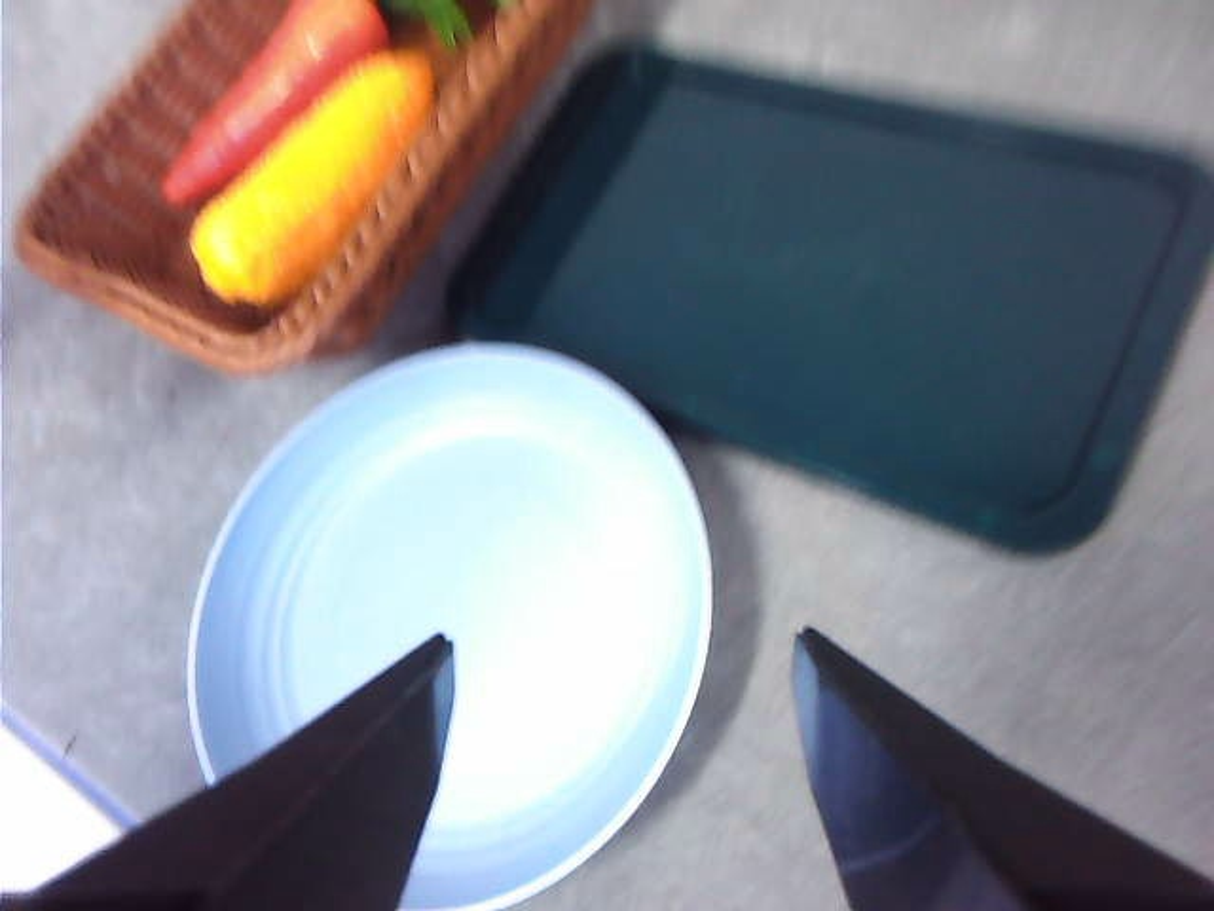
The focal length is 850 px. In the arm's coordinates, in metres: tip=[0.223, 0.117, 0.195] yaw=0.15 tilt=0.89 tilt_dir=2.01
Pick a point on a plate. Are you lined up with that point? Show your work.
Plate: at (486, 498)
Going straight down, the gripper lands at: (800, 782)
Offset right in the image: about -0.112 m
Offset up in the image: about 0.107 m
Image right, in the arm's axes = (cos(yaw), sin(yaw)) = (cos(0.15), sin(0.15)) = (0.989, 0.149)
Image up, in the arm's axes = (-sin(yaw), cos(yaw)) = (-0.149, 0.989)
Move = offset right * image right + offset up * image up = -0.112 * (0.989, 0.149) + 0.107 * (-0.149, 0.989) = (-0.127, 0.089) m
New position = tip + move = (0.223, 0.117) + (-0.127, 0.089) = (0.096, 0.206) m
Length of the move = sqrt((-0.127)^2 + 0.089^2) = 0.155 m
Lined up (within 0.02 m)? 0.155 >= 0.02, so no
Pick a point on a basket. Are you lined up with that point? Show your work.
Basket: at (99, 232)
Going straight down, the gripper lands at: (800, 782)
Offset right in the image: about -0.297 m
Offset up in the image: about 0.244 m
Image right, in the arm's axes = (cos(yaw), sin(yaw)) = (cos(0.15), sin(0.15)) = (0.989, 0.149)
Image up, in the arm's axes = (-sin(yaw), cos(yaw)) = (-0.149, 0.989)
Move = offset right * image right + offset up * image up = -0.297 * (0.989, 0.149) + 0.244 * (-0.149, 0.989) = (-0.330, 0.197) m
New position = tip + move = (0.223, 0.117) + (-0.330, 0.197) = (-0.107, 0.314) m
Length of the move = sqrt((-0.330)^2 + 0.197^2) = 0.384 m
Lined up (within 0.02 m)? 0.384 >= 0.02, so no
